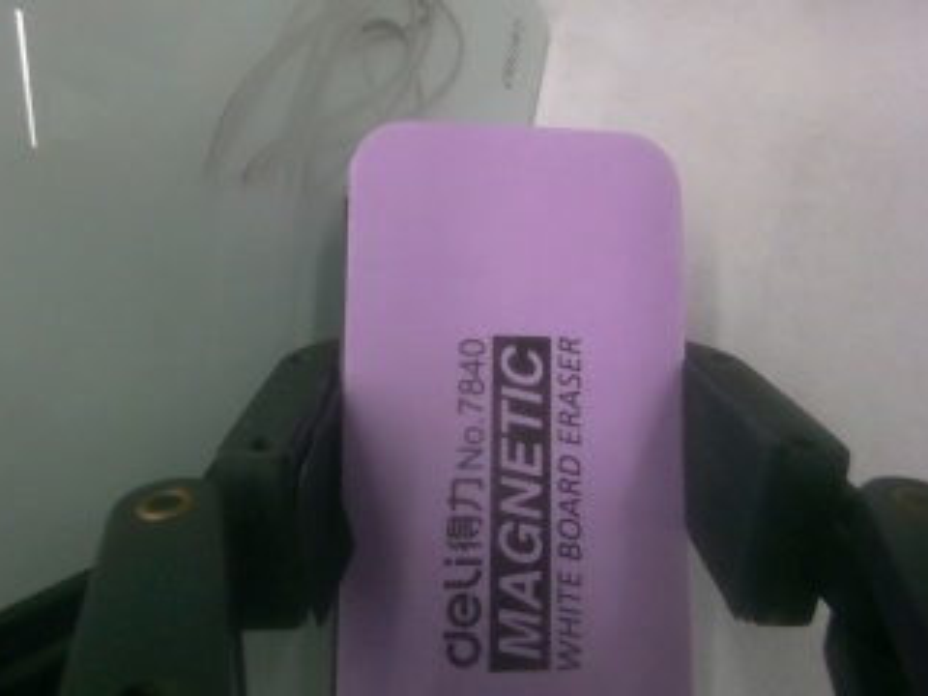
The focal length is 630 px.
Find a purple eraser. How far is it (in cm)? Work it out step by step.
Position in the image: (514, 587)
Edges: (346, 410), (680, 410)
Size in pixels = 680 − 346 = 334 px
True size ≈ 4.3 cm
Distance = focal length × true size ÷ size in pixels = 630 × 4.3 ÷ 334 = 8.1 cm
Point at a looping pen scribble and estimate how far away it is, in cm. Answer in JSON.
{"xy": [410, 30], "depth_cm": 13.5}
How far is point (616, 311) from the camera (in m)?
0.082
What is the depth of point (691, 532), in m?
0.082
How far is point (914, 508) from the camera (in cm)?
6.2
